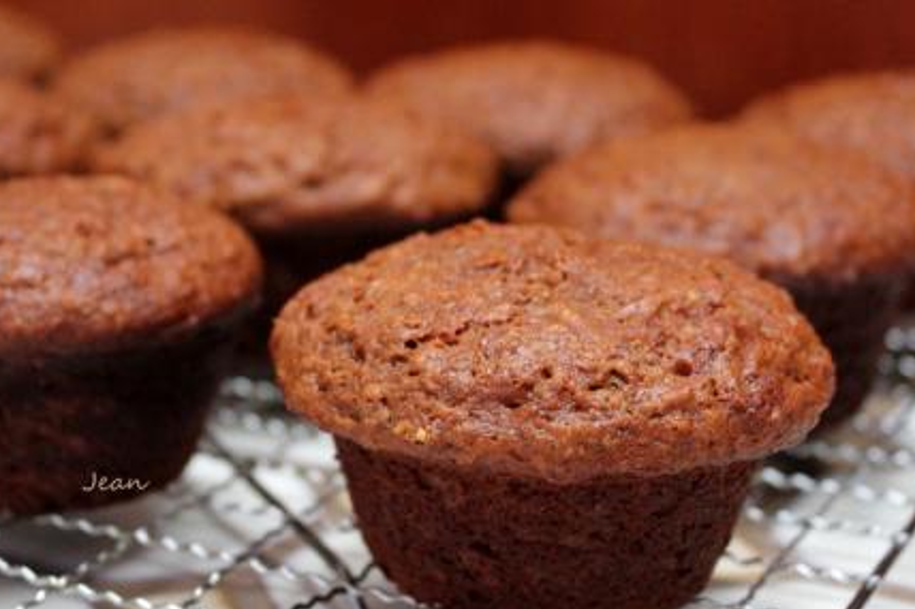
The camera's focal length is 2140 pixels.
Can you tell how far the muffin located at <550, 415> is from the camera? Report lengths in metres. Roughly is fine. 0.29
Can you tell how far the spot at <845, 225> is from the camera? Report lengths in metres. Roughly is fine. 0.38
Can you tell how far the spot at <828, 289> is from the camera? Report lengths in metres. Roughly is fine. 0.38
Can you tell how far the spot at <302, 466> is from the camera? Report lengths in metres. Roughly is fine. 0.39
